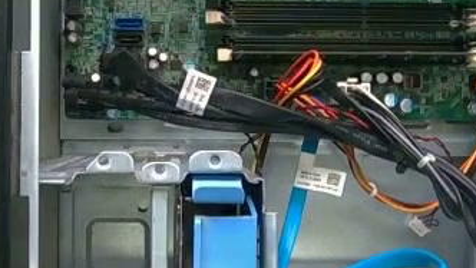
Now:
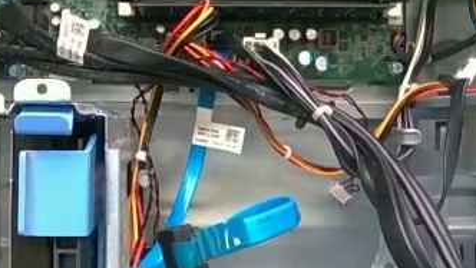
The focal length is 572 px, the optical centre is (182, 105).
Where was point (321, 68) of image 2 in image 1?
[406, 109]
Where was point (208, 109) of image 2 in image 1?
[311, 154]
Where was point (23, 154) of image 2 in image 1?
[198, 220]
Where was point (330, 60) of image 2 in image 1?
[413, 102]
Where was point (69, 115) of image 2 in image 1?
[238, 183]
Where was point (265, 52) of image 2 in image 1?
[363, 98]
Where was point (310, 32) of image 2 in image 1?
[396, 75]
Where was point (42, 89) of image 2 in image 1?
[215, 160]
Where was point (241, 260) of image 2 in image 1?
out of view
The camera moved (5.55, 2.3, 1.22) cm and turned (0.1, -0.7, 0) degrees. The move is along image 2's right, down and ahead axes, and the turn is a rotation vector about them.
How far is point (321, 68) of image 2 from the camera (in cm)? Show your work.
Same point in image 1: (406, 109)
Lens distortion: small
With the camera's turn undone = (406, 109) rotated by (-0.1, 0.7, 0) degrees = (414, 110)
Shift in x = 414 - 321 = 93 px
Pixels from centre = 414 - 182 = 232 px
Depth = (focal length × move right - pixels from centre × move ahead) / shift = (572 × 5.55 - 232 × 1.22) / 93 = (3174.6 - 283.04) / 93 = 2891.56 / 93 = 31.1 cm
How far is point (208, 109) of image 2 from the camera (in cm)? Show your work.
Same point in image 1: (311, 154)
Lens distortion: small
With the camera's turn undone = (311, 154) rotated by (-0.1, 0.7, 0) degrees = (318, 155)
Shift in x = 318 - 208 = 110 px
Pixels from centre = 318 - 182 = 136 px
Depth = (focal length × move right - pixels from centre × move ahead) / shift = (572 × 5.55 - 136 × 1.22) / 110 = (3174.6 - 165.92) / 110 = 3008.68 / 110 = 27.4 cm
